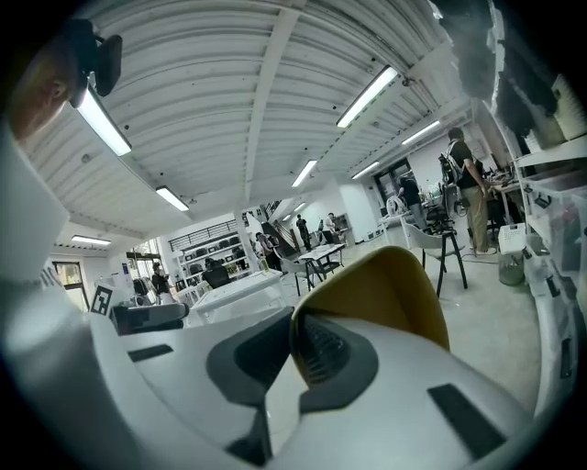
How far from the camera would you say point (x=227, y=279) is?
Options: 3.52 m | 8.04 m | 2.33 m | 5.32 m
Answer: 2.33 m
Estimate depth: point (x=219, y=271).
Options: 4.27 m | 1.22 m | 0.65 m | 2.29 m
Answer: 2.29 m
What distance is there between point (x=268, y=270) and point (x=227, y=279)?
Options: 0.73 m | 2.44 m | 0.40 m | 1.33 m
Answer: 1.33 m
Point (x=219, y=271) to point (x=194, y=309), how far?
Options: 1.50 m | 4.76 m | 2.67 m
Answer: 1.50 m
